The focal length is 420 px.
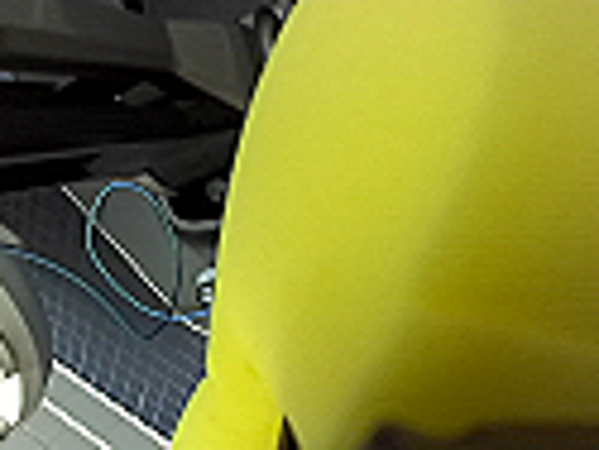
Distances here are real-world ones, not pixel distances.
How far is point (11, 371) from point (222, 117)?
0.511 metres

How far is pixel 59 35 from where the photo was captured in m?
0.183

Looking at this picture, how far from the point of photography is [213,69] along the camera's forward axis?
0.290 m

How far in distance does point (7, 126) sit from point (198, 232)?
0.315 m

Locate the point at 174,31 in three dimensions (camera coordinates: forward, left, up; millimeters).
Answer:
(262, 80, 125)

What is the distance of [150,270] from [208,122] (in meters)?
0.292

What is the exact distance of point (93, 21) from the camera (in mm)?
204

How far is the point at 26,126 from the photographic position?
163 millimetres

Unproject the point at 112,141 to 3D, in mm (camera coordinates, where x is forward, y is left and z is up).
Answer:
(207, 96, 43)

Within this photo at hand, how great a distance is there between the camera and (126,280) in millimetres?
536

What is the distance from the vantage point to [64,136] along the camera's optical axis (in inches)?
7.07

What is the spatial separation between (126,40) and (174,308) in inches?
14.22

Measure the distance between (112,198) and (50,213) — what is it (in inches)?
10.24

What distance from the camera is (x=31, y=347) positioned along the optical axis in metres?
0.561

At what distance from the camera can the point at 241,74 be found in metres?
0.314

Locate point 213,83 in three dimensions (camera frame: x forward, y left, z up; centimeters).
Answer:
(28.8, 6.0, 9.9)

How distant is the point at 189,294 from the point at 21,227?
1.480ft

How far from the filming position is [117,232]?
523 mm
